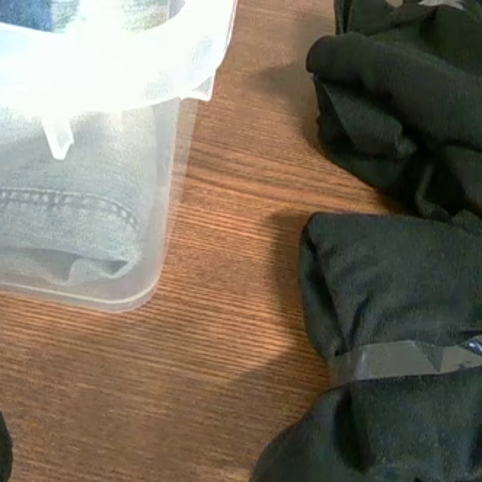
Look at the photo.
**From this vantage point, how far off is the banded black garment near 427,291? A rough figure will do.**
The camera is 7 inches from the banded black garment near 427,291.

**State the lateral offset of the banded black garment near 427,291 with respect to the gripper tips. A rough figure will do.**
Estimate: 3 inches to the right.

